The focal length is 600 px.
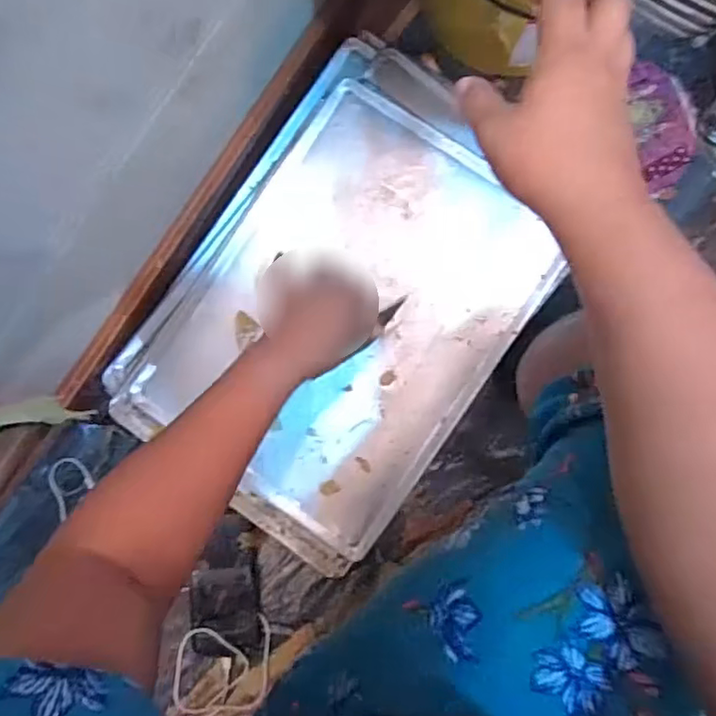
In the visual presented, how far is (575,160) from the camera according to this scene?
277 mm

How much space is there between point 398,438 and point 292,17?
46.9 centimetres

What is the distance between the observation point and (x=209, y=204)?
691 millimetres

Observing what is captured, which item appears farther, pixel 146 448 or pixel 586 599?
pixel 146 448

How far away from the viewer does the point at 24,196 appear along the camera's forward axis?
1.430ft

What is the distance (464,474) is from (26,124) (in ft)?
1.785

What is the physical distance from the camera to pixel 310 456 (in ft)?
2.257

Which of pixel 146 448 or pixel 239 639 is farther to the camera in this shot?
pixel 239 639

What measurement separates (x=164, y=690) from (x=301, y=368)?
0.529 metres

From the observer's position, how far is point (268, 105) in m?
0.676

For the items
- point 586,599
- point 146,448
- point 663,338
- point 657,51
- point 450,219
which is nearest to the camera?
point 663,338

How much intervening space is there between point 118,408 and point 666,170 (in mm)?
725

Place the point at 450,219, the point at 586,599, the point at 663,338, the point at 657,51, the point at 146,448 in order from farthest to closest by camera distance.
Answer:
the point at 657,51 > the point at 450,219 > the point at 146,448 > the point at 586,599 > the point at 663,338

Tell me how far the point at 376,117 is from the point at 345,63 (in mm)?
91

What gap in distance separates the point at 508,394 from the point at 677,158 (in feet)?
1.208

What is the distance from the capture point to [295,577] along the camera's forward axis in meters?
0.775

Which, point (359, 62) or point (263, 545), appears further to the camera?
point (263, 545)

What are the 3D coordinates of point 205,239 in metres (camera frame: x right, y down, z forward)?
(-0.187, -0.145, 0.710)

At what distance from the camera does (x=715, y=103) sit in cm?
76.4

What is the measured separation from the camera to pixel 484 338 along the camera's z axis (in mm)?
682

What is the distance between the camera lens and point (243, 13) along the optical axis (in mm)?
523

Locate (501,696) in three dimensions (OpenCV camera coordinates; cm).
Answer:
(7.0, 16.6, 31.2)

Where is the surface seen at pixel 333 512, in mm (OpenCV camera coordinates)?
(-30, 173, 687)
